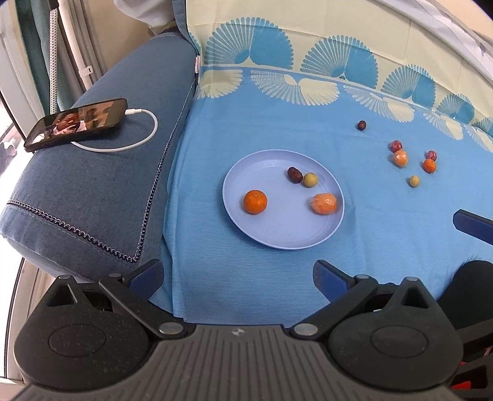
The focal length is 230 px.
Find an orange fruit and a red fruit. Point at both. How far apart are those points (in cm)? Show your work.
Orange fruit: at (255, 199), depth ~ 34.0 cm
Red fruit: at (396, 145), depth ~ 44.5 cm
Difference across the image ~ 37.9 cm
Depth difference = 44.5 - 34.0 = 10.5 cm
Straight-line distance = sqrt(difference across the image**2 + depth difference**2) = sqrt(37.9**2 + 10.5**2) = 39.3 cm
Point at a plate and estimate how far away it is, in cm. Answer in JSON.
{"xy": [288, 224], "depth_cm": 34.4}
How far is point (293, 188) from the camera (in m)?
0.382
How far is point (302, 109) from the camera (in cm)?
53.5
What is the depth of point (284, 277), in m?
0.299
